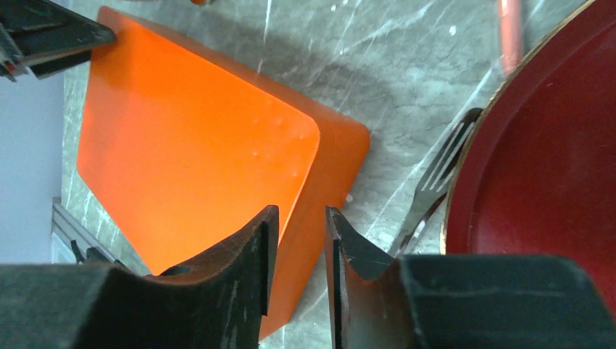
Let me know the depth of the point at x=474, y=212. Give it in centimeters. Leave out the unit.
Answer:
18.5
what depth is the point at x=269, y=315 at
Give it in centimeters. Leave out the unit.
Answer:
24.7
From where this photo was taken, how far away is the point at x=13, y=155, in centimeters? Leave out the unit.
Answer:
56.6
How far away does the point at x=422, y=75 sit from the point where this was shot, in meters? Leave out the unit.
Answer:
0.205
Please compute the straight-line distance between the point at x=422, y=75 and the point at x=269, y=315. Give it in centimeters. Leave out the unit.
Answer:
20.9
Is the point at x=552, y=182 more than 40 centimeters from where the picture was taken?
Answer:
No
